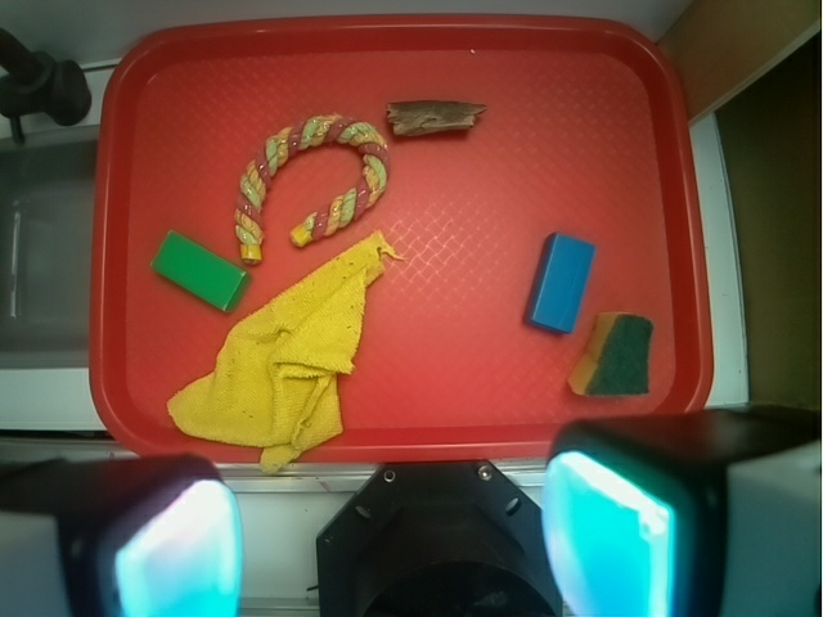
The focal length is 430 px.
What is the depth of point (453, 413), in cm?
29.0
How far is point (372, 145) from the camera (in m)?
0.297
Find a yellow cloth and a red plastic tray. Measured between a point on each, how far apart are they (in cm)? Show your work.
Yellow cloth: at (266, 397), depth ~ 27.8 cm
Red plastic tray: at (579, 151), depth ~ 30.6 cm
Difference in the image plane ~ 28.1 cm
Depth difference = 30.6 - 27.8 = 2.8 cm
Total distance = sqrt(difference in the image plane**2 + depth difference**2) = sqrt(28.1**2 + 2.8**2) = 28.2 cm
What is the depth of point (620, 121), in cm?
30.8
